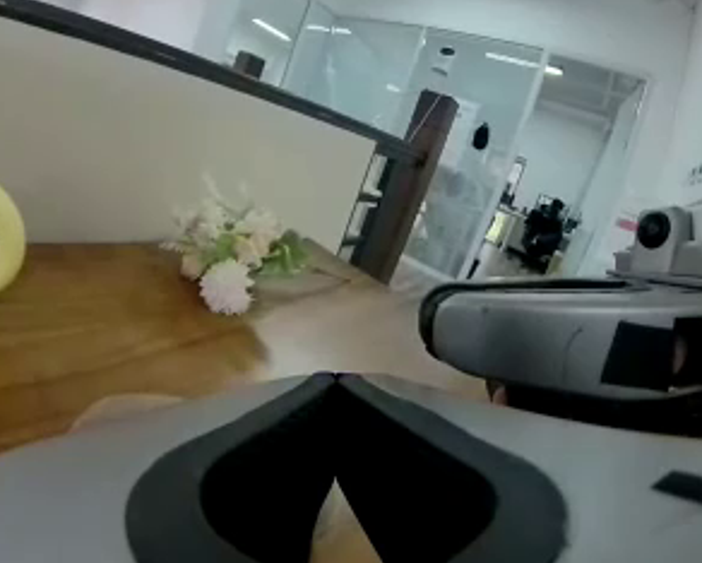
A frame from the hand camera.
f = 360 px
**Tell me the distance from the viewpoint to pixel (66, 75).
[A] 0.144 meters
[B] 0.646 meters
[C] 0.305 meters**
C

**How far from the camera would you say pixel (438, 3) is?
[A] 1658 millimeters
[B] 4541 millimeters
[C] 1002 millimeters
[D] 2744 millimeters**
D

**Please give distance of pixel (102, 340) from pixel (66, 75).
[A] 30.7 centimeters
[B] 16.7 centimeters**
A

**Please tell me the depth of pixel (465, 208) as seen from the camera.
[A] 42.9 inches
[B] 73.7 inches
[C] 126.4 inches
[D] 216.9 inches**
C

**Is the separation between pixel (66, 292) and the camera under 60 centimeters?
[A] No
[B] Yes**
B

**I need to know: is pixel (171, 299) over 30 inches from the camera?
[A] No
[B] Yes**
A

